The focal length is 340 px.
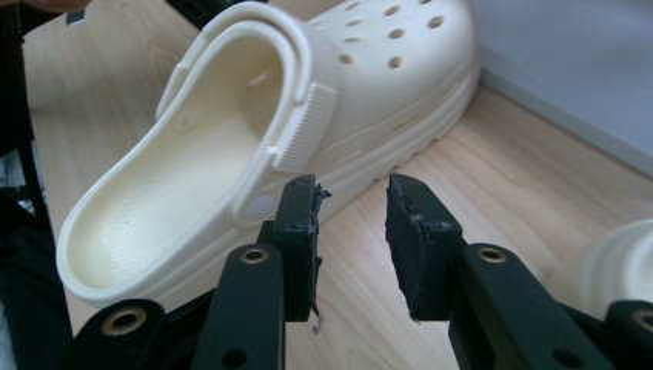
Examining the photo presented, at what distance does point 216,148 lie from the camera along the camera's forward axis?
7.65 inches

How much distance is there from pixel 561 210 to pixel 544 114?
0.209 ft

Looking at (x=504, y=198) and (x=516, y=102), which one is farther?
(x=516, y=102)

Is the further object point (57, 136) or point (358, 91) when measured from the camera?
point (57, 136)

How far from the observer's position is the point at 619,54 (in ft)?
0.684

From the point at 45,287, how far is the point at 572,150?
342 millimetres

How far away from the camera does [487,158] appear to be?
0.655 ft

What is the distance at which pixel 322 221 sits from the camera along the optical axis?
195 millimetres

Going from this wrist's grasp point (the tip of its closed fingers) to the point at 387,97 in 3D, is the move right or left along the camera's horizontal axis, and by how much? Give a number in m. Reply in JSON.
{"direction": "right", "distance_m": 0.021}

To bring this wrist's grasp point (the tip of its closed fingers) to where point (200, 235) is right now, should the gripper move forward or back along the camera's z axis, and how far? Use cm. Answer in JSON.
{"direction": "forward", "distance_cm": 3.1}

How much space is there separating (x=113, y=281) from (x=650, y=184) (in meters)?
0.278

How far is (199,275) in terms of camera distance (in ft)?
0.504

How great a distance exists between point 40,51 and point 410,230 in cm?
45.4

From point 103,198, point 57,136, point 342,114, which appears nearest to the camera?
point 342,114

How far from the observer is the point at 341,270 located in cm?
18.2

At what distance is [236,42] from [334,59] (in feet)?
0.160

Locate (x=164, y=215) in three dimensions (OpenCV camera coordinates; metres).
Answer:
(-0.087, 0.016, 0.180)

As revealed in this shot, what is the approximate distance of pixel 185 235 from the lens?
0.469ft

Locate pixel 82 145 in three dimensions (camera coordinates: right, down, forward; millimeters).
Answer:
(-198, -32, 270)

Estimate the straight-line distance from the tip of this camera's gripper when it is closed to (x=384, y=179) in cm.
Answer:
9.7

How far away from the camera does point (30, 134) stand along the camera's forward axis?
299 millimetres

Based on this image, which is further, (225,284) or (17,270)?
(17,270)

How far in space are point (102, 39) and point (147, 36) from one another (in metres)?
0.055

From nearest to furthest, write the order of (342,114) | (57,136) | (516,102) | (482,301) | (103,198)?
(482,301) < (342,114) < (103,198) < (516,102) < (57,136)

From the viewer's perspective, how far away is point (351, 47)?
161mm

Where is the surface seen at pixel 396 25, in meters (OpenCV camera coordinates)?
(0.037, -0.083, 0.174)

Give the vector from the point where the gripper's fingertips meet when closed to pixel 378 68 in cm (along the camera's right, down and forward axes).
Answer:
(1.6, -6.1, 4.4)
